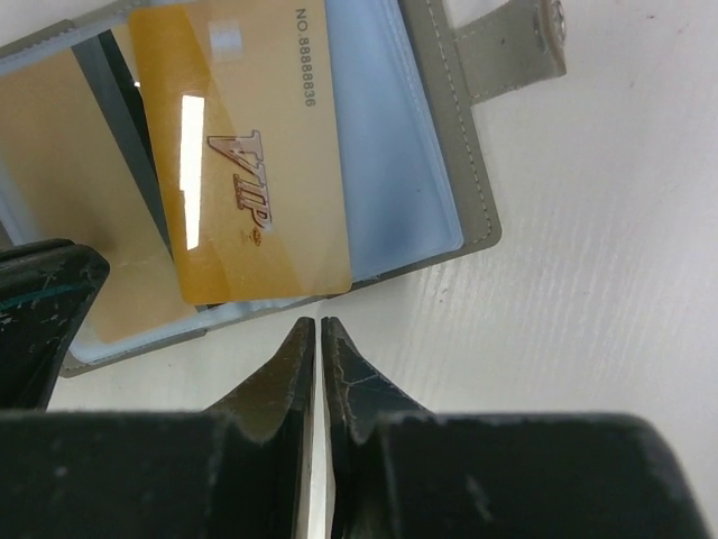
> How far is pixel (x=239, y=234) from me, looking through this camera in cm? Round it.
15 cm.
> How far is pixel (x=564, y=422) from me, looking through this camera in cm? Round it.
3 cm.
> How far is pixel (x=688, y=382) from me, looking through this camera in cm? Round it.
17 cm.
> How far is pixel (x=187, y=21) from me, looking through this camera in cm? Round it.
13 cm.
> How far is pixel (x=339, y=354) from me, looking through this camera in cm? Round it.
11 cm.
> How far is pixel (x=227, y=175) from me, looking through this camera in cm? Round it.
14 cm.
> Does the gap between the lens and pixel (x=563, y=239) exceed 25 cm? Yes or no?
No.
